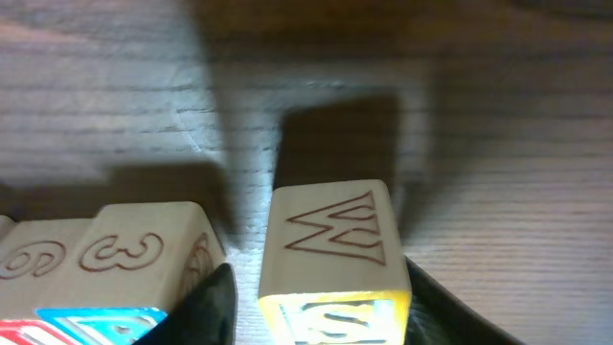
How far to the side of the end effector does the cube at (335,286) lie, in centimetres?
Right: 0.7 cm.
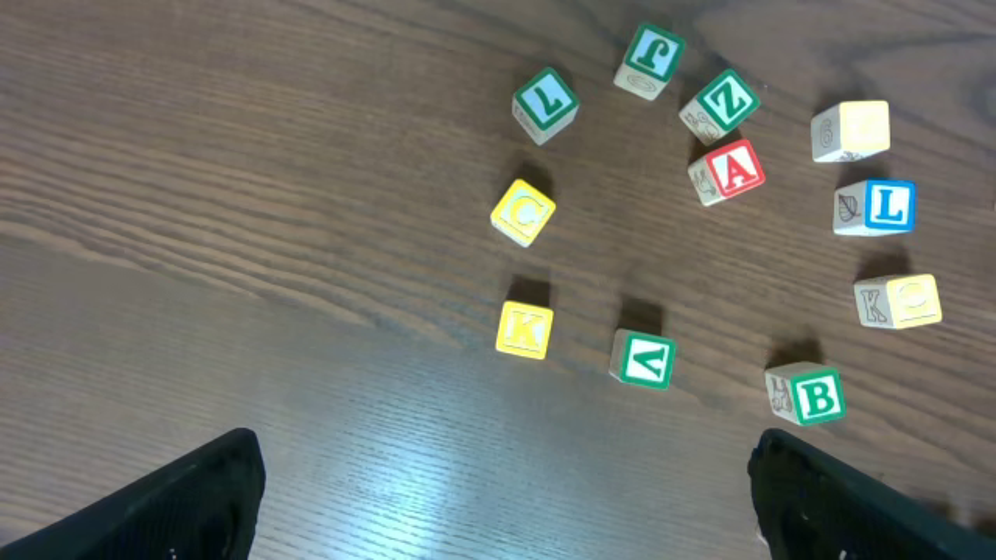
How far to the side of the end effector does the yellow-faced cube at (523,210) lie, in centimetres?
Right: 1.3 cm.
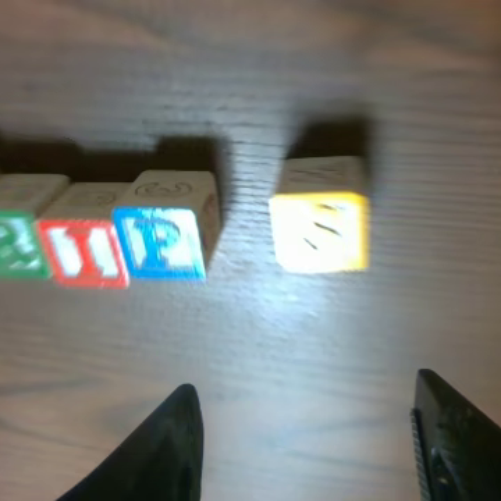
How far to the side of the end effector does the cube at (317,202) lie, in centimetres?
Right: 0.8 cm.
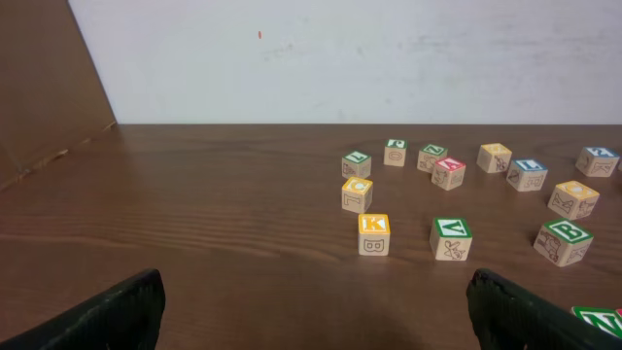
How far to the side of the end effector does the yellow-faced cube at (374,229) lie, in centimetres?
Right: 6.1 cm.
